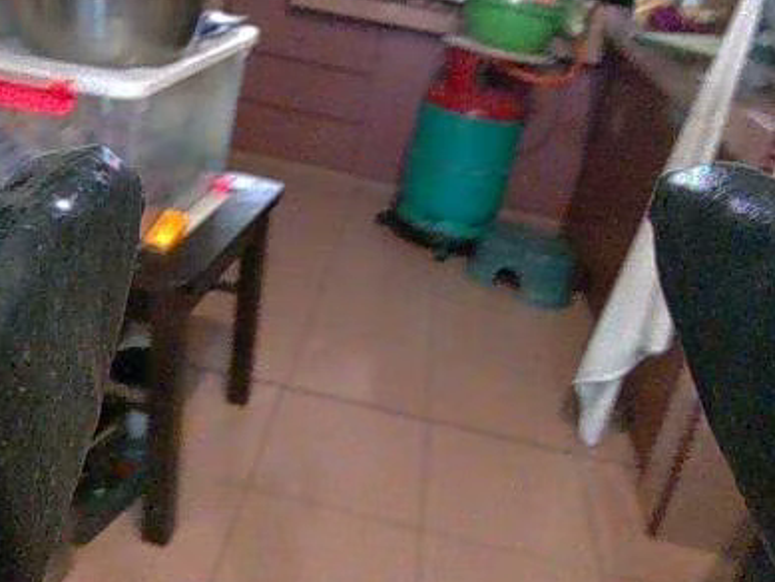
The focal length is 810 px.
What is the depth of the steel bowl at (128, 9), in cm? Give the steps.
Real size ~ 22.2 cm
Endpoints: (10, 13), (201, 8)
Apparent size = sqrt((201 - 10)**2 + (13 - 8)**2) = 191 px
Distance = focal length * real size / apparent size = 810 * 22.2 / 191 = 94.1 cm
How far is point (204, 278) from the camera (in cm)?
101.0
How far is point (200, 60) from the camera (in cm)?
101.9
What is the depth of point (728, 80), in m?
1.184
